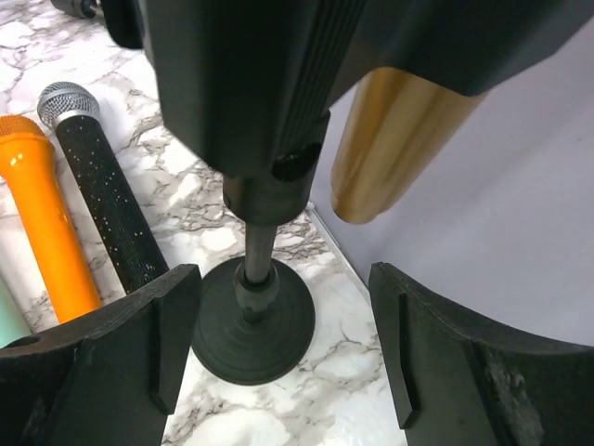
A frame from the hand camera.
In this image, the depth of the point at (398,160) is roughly 11.8 centimetres.
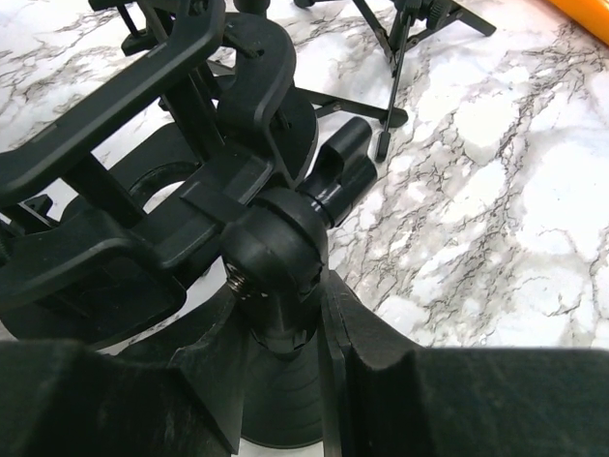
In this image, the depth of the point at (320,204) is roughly 9.1 centimetres.
